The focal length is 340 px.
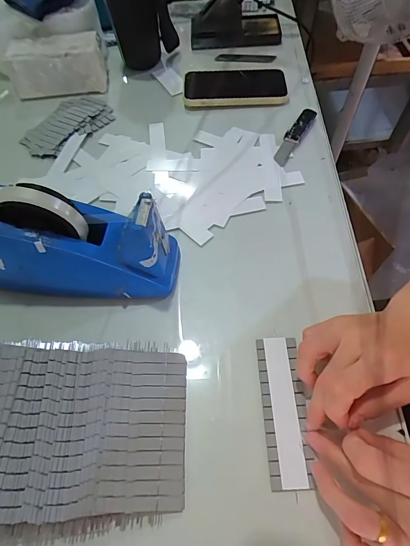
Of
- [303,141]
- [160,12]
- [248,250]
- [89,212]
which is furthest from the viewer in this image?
[160,12]

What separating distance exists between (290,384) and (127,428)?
0.491 ft

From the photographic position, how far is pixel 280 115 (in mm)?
512

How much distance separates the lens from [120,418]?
29.3 centimetres

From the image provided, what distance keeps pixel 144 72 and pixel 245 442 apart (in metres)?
0.582

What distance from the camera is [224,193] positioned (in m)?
0.434

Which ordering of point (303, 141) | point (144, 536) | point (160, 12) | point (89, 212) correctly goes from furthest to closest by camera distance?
point (160, 12), point (303, 141), point (89, 212), point (144, 536)

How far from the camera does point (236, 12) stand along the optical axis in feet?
1.930

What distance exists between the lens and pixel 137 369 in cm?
31.7

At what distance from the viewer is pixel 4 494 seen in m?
0.251

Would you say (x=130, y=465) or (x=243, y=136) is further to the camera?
(x=243, y=136)

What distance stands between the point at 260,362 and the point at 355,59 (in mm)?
1217

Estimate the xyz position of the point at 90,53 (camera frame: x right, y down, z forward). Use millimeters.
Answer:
(-173, -332, 512)

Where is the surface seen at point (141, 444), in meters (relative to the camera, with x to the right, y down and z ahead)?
(-0.054, 0.145, 0.287)

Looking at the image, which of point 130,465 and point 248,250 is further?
point 248,250

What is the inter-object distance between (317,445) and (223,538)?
103mm

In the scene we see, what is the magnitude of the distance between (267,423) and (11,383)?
22.2 centimetres

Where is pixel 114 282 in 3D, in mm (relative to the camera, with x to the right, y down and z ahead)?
(-93, 10, 348)

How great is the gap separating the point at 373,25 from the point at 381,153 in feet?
2.870

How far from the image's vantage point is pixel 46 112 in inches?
20.86

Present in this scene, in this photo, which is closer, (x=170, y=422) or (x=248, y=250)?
(x=170, y=422)

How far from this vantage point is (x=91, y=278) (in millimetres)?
345

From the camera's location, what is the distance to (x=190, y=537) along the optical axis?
0.264 m
